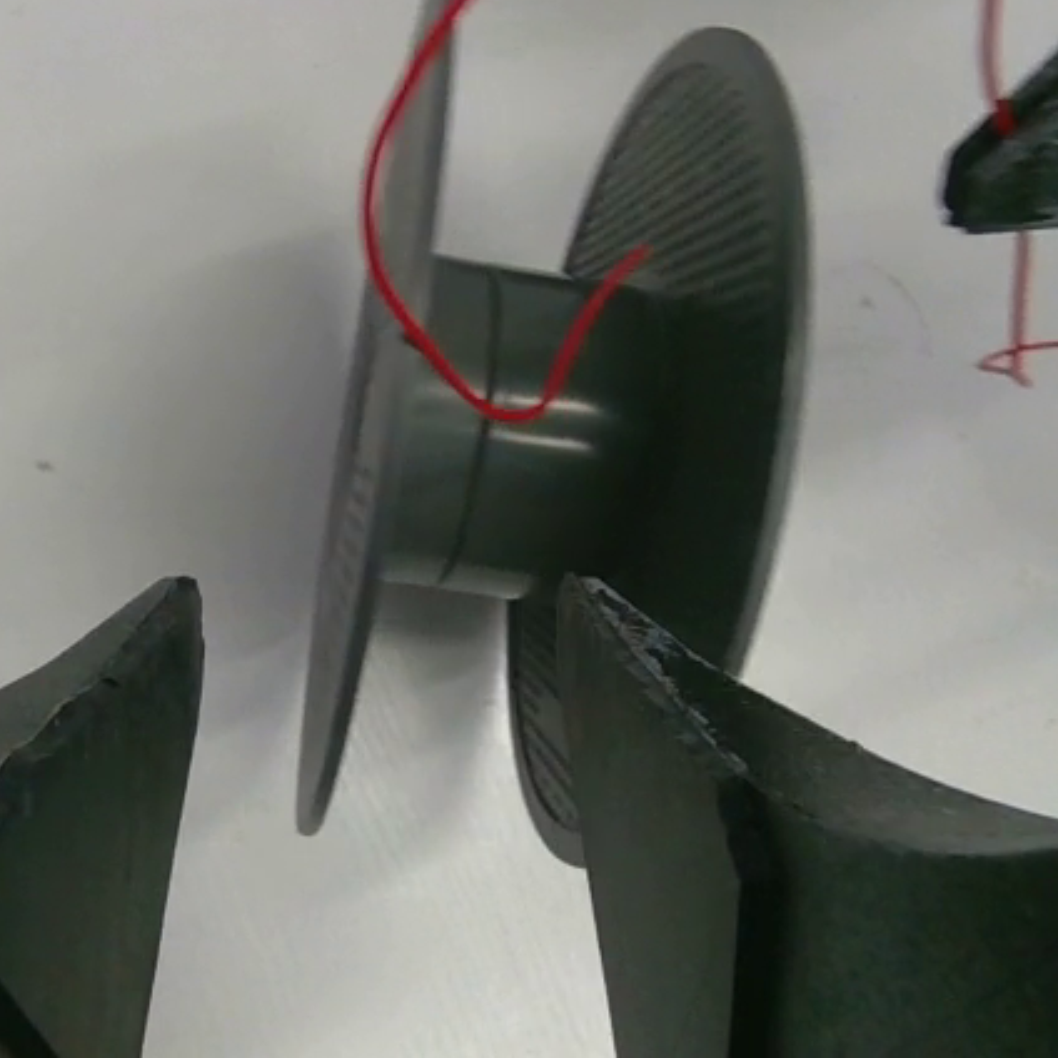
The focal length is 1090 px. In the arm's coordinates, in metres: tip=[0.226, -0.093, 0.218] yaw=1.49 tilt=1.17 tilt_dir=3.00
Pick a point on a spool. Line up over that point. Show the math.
Spool: pixel (630, 490)
Going straight down, the gripper lands at: (312, 713)
Offset right in the picture ~ 0.059 m
Offset up in the picture ~ 0.038 m
Picture right, in the arm's axes = (cos(yaw), sin(yaw)) = (cos(1.49), sin(1.49)) = (0.081, 0.997)
Picture up, in the arm's axes = (-sin(yaw), cos(yaw)) = (-0.997, 0.081)
Move = offset right * picture right + offset up * picture up = 0.059 * (0.081, 0.997) + 0.038 * (-0.997, 0.081) = (-0.033, 0.062) m
Goal = tip + move = (0.226, -0.093) + (-0.033, 0.062) = (0.193, -0.031) m
Distance to move = sqrt((-0.033)**2 + 0.062**2) = 0.070 m
Lined up before moving (within 0.02 m)? 0.070 >= 0.02, so no
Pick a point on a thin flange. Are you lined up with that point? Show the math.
Thin flange: pixel (697, 190)
Going straight down, the gripper lands at: (312, 713)
Offset right in the picture ~ 0.069 m
Offset up in the picture ~ 0.096 m
Picture right, in the arm's axes = (cos(yaw), sin(yaw)) = (cos(1.49), sin(1.49)) = (0.081, 0.997)
Picture up, in the arm's axes = (-sin(yaw), cos(yaw)) = (-0.997, 0.081)
Move = offset right * picture right + offset up * picture up = 0.069 * (0.081, 0.997) + 0.096 * (-0.997, 0.081) = (-0.090, 0.077) m
Goal = tip + move = (0.226, -0.093) + (-0.090, 0.077) = (0.136, -0.016) m
Distance to move = sqrt((-0.090)**2 + 0.077**2) = 0.118 m
Lined up (within 0.02 m)? 0.118 >= 0.02, so no
